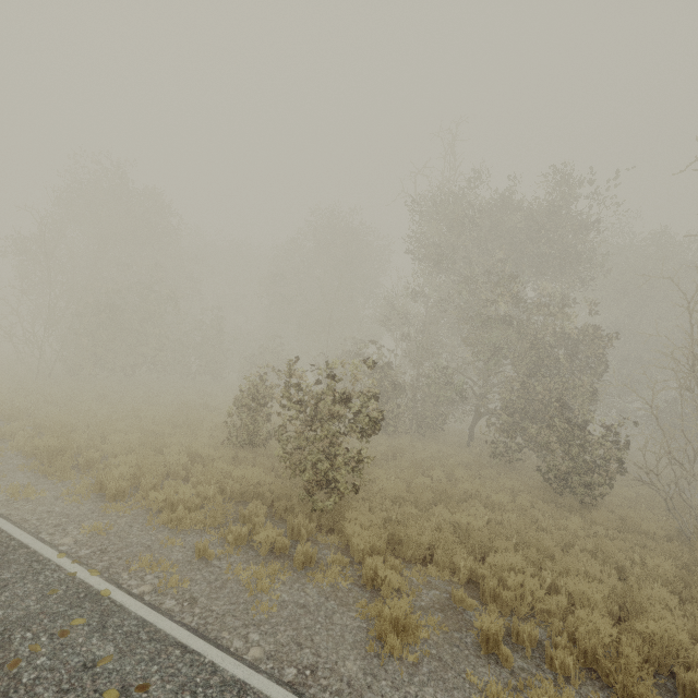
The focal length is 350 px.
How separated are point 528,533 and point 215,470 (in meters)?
7.90

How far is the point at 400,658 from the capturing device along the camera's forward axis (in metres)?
4.59

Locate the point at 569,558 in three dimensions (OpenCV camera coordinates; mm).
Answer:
(4568, 4343, 7219)

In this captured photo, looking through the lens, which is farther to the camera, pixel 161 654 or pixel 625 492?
pixel 625 492

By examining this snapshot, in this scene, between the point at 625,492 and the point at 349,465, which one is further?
the point at 625,492

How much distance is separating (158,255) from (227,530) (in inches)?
1092

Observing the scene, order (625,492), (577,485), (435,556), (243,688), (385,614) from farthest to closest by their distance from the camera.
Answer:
(625,492)
(577,485)
(435,556)
(385,614)
(243,688)

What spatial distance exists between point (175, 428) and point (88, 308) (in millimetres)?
12421

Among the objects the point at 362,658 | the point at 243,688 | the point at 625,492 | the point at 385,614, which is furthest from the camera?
the point at 625,492

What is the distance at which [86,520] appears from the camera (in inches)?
261

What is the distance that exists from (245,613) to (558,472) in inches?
415

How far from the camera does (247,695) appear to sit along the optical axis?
3.62 metres

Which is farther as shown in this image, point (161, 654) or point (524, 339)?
point (524, 339)

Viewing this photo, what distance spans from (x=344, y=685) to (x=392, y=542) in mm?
3689

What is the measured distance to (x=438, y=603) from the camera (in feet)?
19.0

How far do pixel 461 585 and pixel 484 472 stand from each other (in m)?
7.42

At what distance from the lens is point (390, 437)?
18406 millimetres

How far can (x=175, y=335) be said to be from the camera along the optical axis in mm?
27531

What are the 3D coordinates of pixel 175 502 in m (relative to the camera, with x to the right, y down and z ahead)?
(-3.66, 3.22, 7.34)

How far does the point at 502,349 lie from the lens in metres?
14.2

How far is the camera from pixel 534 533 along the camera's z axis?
8.52 m

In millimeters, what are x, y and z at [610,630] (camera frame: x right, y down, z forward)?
(3768, 4067, 5035)

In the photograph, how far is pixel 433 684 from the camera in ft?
14.0
